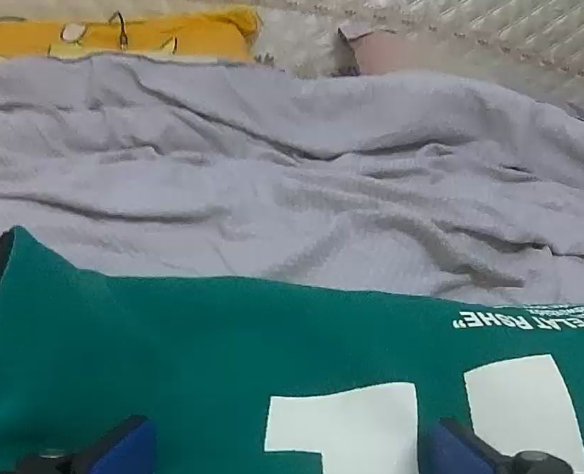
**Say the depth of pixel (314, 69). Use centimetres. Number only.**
95.4

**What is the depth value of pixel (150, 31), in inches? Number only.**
29.2

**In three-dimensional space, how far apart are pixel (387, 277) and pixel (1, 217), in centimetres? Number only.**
29.4

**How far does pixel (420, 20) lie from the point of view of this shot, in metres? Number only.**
0.939

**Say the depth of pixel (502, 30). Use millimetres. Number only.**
963

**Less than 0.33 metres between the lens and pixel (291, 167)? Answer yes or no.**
no

